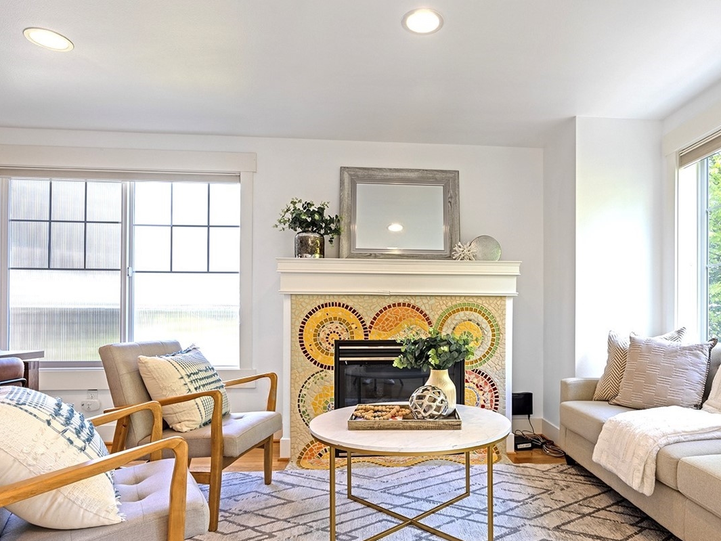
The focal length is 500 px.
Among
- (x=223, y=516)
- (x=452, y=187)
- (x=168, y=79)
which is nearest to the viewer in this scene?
(x=223, y=516)

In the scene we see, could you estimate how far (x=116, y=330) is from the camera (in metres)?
4.16

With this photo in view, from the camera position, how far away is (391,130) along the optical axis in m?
3.92

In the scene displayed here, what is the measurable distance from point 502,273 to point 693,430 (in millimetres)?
1834

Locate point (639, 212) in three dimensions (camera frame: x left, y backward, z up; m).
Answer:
(-2.00, -3.44, 0.41)

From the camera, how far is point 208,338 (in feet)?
13.7

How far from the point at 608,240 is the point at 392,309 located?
5.30 ft

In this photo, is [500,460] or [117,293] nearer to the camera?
[500,460]

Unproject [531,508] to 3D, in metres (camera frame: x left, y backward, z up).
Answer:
(-0.87, -2.39, -1.21)

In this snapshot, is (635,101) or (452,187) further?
(452,187)

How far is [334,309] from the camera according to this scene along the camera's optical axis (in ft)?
12.0

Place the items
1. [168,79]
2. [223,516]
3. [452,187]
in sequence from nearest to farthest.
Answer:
[223,516] < [168,79] < [452,187]

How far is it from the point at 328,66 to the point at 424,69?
1.76 feet

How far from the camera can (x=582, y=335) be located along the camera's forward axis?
11.0ft

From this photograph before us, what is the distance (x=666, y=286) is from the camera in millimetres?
3368

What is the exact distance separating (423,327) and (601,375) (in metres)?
1.28

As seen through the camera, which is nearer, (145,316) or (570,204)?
(570,204)

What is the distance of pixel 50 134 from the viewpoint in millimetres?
4156

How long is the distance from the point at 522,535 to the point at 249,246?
2.92 meters

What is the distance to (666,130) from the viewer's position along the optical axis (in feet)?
11.4

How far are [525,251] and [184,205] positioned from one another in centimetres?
281

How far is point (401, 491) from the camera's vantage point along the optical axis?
267cm

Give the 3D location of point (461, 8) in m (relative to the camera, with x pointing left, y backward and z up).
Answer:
(-0.46, -2.28, 1.15)
